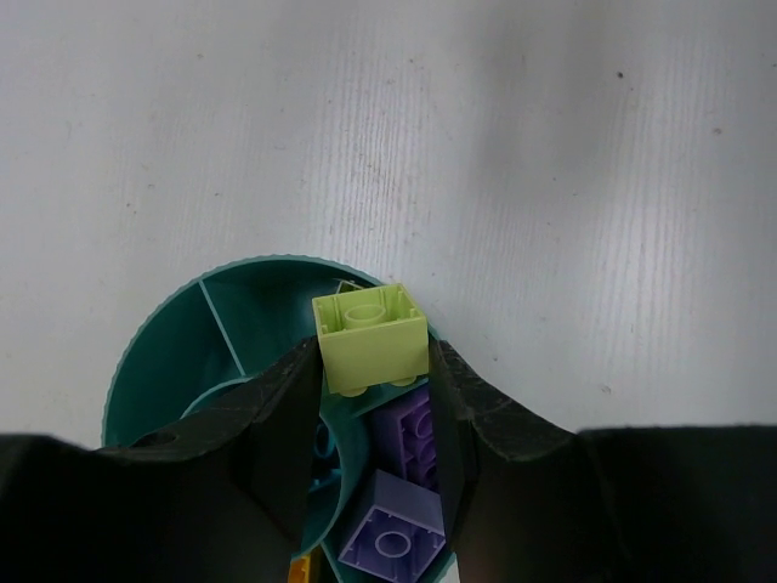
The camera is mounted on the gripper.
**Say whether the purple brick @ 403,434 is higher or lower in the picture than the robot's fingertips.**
Lower

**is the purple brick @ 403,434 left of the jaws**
No

